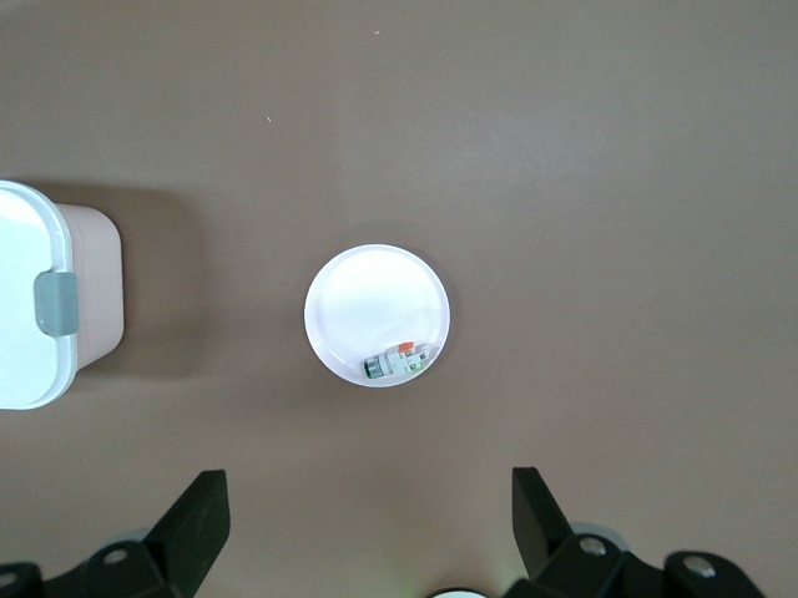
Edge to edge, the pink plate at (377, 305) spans 7.2in.
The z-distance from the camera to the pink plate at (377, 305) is 24.4in.
